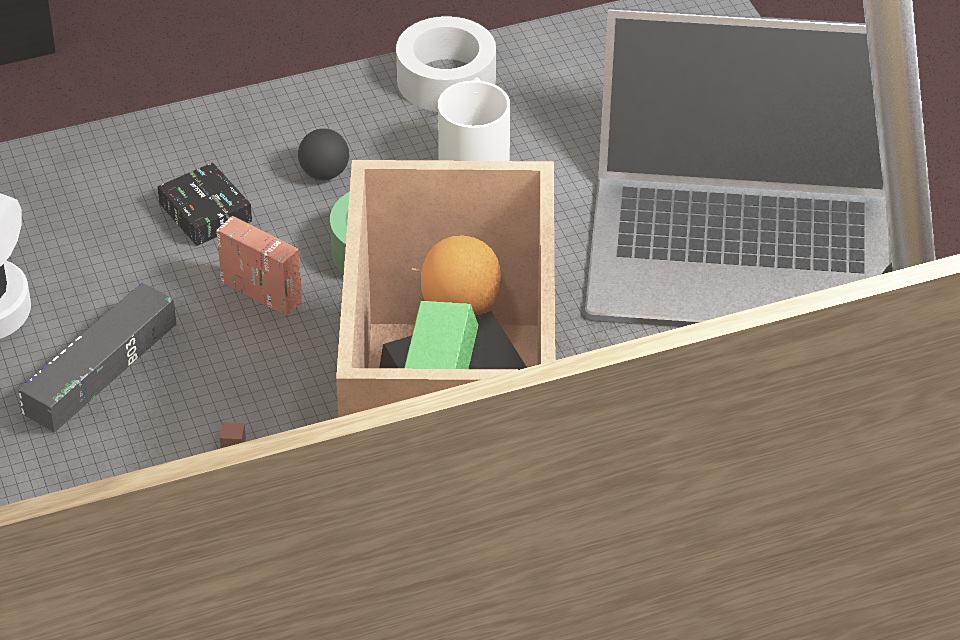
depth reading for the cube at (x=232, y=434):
2.67 metres.
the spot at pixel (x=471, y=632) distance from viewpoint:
2.36 metres.
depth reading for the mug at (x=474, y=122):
2.98 metres.
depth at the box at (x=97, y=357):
2.72 metres.
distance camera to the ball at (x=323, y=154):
2.93 metres.
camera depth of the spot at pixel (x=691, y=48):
2.88 metres.
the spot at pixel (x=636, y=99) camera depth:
2.91 metres.
